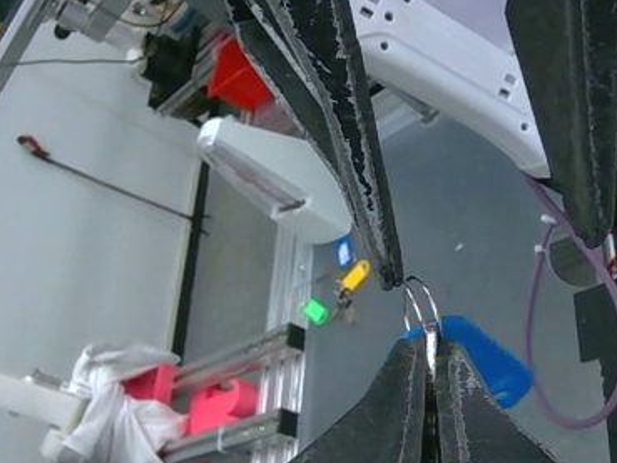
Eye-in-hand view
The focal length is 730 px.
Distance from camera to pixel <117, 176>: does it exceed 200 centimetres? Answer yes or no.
yes
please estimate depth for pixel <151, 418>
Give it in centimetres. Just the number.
105.8
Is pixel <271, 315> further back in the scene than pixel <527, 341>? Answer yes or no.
yes
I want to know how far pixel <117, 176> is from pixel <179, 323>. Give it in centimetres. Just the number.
62.6
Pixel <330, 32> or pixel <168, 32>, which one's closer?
pixel <330, 32>
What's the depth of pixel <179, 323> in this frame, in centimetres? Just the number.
295.4
